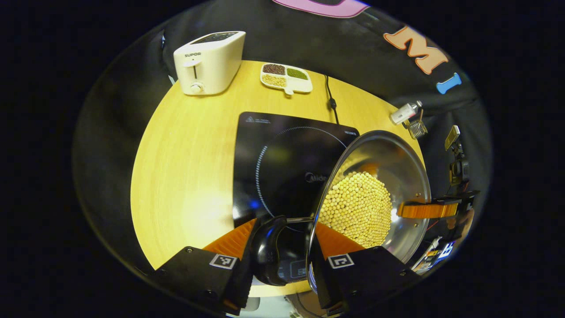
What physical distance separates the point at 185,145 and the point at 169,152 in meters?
0.04

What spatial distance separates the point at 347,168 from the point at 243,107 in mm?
251

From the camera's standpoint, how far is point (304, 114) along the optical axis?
1.064 feet

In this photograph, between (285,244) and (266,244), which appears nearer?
(266,244)

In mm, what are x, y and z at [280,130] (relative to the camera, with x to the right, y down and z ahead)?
(-4, -61, 232)

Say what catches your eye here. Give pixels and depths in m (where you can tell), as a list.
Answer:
- pot (375, 190): 0.193 m
- cream toaster (209, 62)
- induction cooktop (273, 154): 0.214 m
- divided dish (286, 78): 0.337 m
- black handle (269, 254): 0.085 m
- wood-grain table (185, 159): 0.209 m

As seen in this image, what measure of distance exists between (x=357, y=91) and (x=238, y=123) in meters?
0.53

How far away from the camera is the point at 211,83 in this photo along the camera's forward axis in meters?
0.23

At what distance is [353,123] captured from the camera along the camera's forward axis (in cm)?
37.6

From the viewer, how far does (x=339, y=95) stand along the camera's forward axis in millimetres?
409

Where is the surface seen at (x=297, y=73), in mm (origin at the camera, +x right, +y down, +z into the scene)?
(47, -312, 361)

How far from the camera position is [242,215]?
0.566 feet

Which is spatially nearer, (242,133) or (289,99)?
(242,133)

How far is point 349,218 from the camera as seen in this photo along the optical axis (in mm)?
168

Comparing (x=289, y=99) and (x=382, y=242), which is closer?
(x=382, y=242)

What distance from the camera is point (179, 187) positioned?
0.624ft

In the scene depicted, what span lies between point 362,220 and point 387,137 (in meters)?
0.14

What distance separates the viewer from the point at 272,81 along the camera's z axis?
1.052ft
